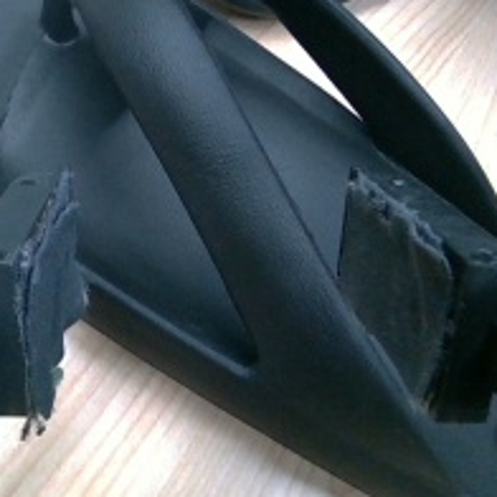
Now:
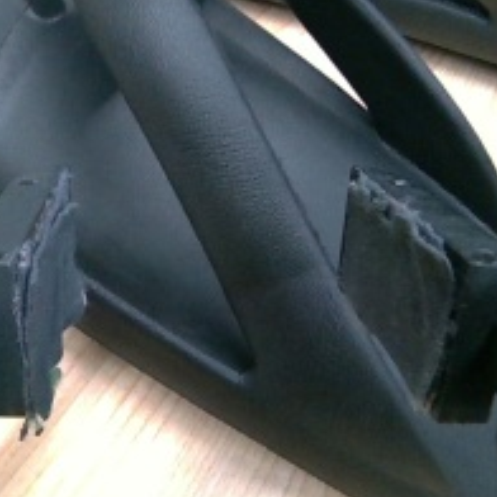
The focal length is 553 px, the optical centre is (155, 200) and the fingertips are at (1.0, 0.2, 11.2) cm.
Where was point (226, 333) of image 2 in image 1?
[231, 330]
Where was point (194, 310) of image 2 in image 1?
[200, 308]
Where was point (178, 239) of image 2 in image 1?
[184, 242]
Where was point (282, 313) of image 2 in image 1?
[283, 312]
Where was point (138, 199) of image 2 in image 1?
[146, 206]
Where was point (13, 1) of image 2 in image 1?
[31, 28]
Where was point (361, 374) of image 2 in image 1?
[360, 371]
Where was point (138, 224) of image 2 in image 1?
[145, 228]
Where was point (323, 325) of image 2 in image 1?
[322, 325]
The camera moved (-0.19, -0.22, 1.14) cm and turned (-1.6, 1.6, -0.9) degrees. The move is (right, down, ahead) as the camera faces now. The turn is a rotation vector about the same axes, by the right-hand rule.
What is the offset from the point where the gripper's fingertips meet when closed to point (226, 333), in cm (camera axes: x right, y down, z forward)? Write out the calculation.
Match in image 1: (231, 330)
Lens distortion: small
With the camera's turn undone = (231, 330) rotated by (1.6, -1.6, 0.9) degrees = (213, 314)
Shift in y = 314 - 333 = -19 px
Pixels from centre = 314 - 200 = 114 px
Depth = (focal length * move down - pixels from centre * move ahead) / shift = (553 * (-0.22) - 114 * 1.14) / (-19) = (-121.66 - 129.96) / (-19) = -251.62 / (-19) = 13.2 cm
Right of the camera = (x - centre x) * depth / focal length = (226 - 155) * 13.2 / 553 = 1.7 cm
Down from the camera = (y - centre y) * depth / focal length = (333 - 200) * 13.2 / 553 = 3.2 cm
From the fingertips = (right, down, depth) - fingertips = (1.7, 3.2, 13.2) - (1.0, 0.2, 11.2) = (0.7, 3.0, 2.0) cm
Between the fingers? no
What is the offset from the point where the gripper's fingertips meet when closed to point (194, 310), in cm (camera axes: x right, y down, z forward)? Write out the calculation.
Match in image 1: (200, 308)
Lens distortion: small
With the camera's turn undone = (200, 308) rotated by (1.6, -1.6, 0.9) degrees = (183, 292)
Shift in y = 292 - 310 = -18 px
Pixels from centre = 292 - 200 = 92 px
Depth = (focal length * move down - pixels from centre * move ahead) / shift = (553 * (-0.22) - 92 * 1.14) / (-18) = (-121.66 - 104.88) / (-18) = -226.54 / (-18) = 12.6 cm
Right of the camera = (x - centre x) * depth / focal length = (194 - 155) * 12.6 / 553 = 0.9 cm
Down from the camera = (y - centre y) * depth / focal length = (310 - 200) * 12.6 / 553 = 2.5 cm
From the fingertips = (right, down, depth) - fingertips = (0.9, 2.5, 12.6) - (1.0, 0.2, 11.2) = (-0.1, 2.3, 1.4) cm
Between the fingers? no
